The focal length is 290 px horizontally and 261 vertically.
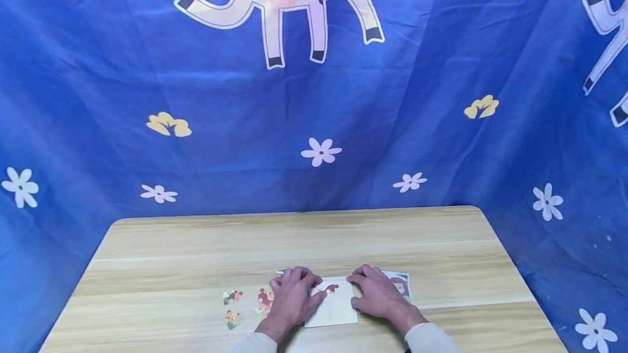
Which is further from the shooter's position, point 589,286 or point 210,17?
point 589,286

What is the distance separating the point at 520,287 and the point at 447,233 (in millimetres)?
204

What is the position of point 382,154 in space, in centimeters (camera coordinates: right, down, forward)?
(15.7, -5.6, 66.0)

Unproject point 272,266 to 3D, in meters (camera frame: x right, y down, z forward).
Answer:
(-0.094, 0.230, 0.679)

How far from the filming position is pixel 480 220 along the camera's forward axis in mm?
798

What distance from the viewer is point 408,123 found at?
59.6 cm

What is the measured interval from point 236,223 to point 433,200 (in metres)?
0.547

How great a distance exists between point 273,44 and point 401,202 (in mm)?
561

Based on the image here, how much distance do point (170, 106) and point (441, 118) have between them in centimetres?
51.6

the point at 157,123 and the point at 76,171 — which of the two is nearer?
the point at 157,123

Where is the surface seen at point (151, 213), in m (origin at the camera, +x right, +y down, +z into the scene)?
(-0.403, 0.102, 0.751)

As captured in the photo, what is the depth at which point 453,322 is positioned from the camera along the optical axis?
1.974 feet

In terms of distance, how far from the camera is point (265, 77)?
1.600 feet

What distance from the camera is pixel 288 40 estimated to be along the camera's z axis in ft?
1.449

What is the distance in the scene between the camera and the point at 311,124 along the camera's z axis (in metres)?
0.588

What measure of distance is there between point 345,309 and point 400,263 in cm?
18.2

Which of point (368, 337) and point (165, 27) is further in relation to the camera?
point (368, 337)

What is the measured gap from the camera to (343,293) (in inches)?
25.22

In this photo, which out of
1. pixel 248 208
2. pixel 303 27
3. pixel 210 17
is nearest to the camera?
pixel 210 17

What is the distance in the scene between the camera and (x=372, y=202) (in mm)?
806

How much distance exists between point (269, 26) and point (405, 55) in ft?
0.717

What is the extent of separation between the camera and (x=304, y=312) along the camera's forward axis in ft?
1.836

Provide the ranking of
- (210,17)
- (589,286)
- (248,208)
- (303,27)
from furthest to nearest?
(248,208)
(589,286)
(303,27)
(210,17)
